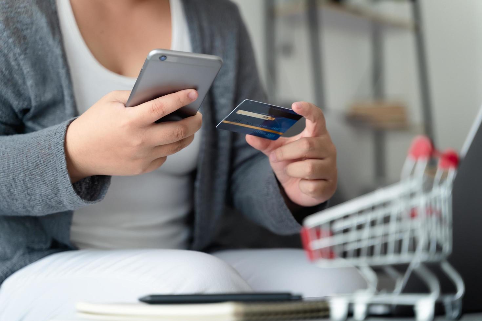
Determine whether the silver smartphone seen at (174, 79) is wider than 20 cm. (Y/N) N
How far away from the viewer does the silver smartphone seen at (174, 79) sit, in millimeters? Roughly 659 mm.
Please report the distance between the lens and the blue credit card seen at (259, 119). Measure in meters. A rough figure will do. 0.68 m from the camera.
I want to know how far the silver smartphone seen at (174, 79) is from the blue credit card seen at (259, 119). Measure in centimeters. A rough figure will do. The distance is about 9 cm.
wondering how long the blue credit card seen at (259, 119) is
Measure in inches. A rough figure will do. 3 in.
